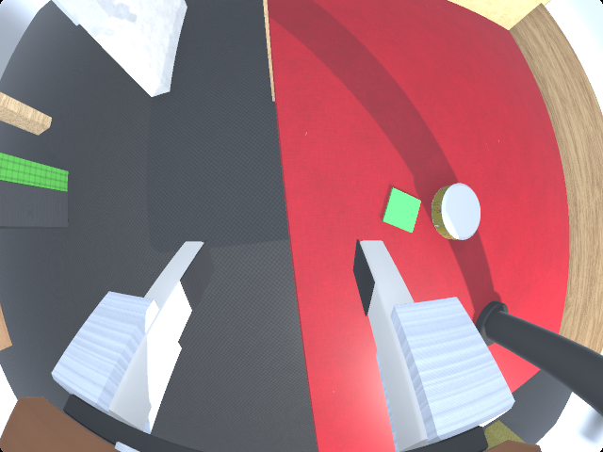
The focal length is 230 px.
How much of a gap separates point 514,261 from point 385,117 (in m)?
0.39

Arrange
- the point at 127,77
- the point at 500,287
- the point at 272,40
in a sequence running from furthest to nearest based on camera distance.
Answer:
the point at 127,77
the point at 500,287
the point at 272,40

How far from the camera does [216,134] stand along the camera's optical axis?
947 mm

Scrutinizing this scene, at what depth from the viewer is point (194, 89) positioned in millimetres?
941

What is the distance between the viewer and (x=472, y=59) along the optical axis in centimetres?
33.3

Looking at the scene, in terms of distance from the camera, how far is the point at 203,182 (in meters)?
0.94

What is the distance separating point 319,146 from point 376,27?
297 mm

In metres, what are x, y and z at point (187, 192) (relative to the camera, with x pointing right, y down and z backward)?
(-0.500, -0.147, -0.937)

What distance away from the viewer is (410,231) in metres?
0.31

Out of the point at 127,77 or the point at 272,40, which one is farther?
the point at 127,77

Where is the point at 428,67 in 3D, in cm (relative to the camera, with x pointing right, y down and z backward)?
(23.9, -30.0, -32.3)

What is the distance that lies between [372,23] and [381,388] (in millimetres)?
670

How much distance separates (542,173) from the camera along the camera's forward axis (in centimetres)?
34.2

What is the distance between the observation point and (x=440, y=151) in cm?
32.0

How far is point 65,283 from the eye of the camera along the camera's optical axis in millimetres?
875

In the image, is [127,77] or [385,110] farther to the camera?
[127,77]

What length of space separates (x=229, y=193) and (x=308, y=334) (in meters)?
0.77
